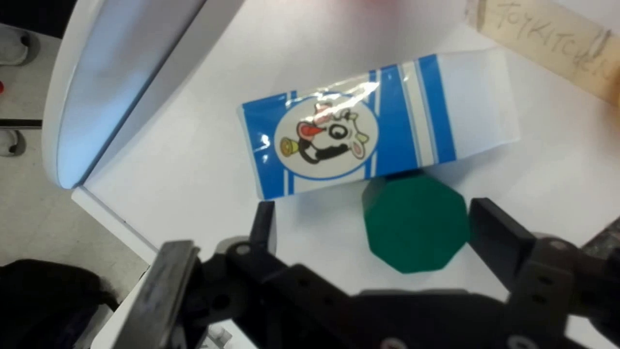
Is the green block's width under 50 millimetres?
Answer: Yes.
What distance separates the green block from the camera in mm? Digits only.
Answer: 134
